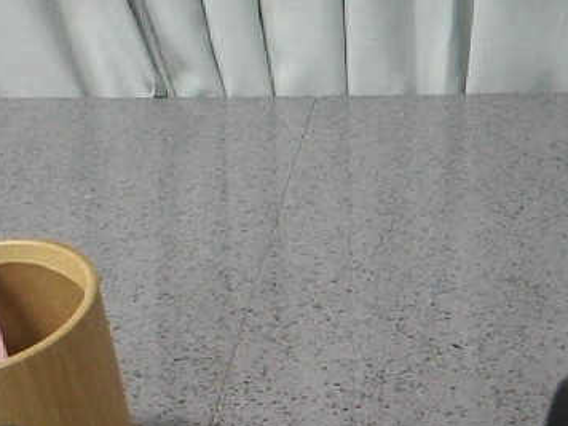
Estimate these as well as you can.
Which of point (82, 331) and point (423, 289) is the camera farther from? point (423, 289)
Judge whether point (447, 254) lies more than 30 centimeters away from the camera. yes
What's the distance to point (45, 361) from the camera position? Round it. approximately 25 centimeters
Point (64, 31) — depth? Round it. approximately 78 centimeters
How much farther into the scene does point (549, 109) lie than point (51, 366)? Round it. approximately 44 centimeters
